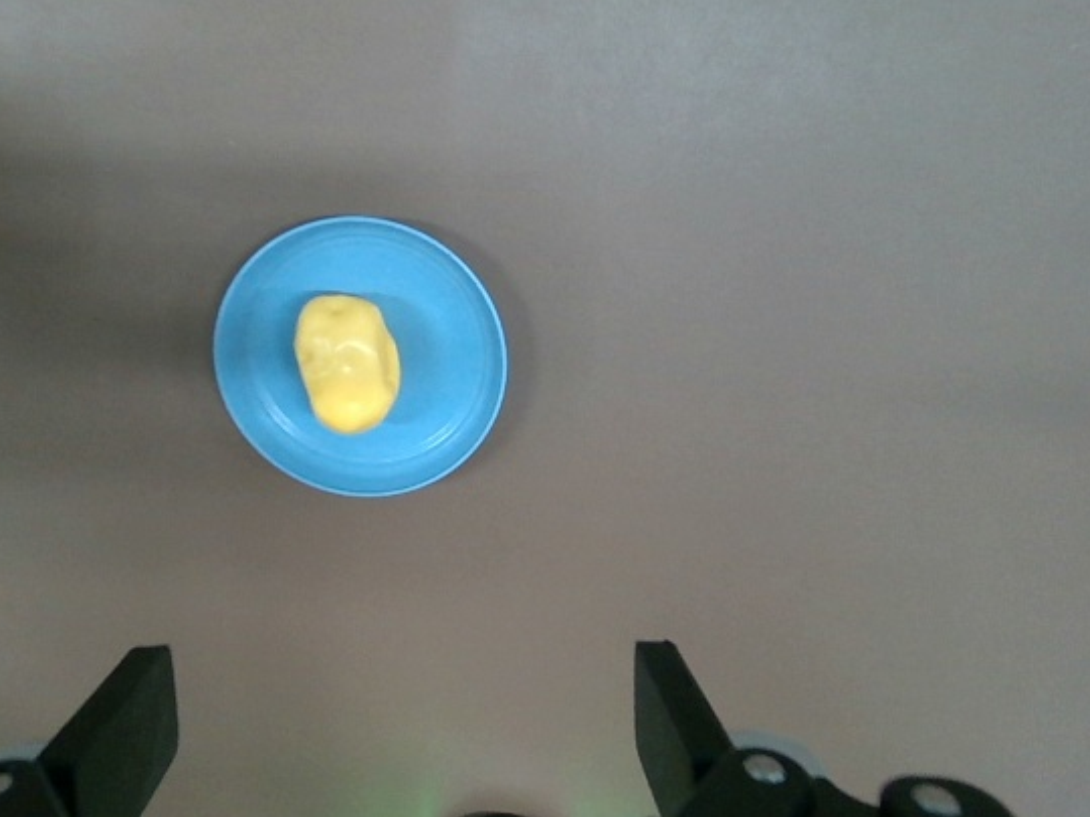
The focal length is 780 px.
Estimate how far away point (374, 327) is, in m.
0.504
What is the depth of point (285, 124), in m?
0.504
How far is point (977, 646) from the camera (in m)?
0.592
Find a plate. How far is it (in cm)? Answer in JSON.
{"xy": [441, 313], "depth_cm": 52.9}
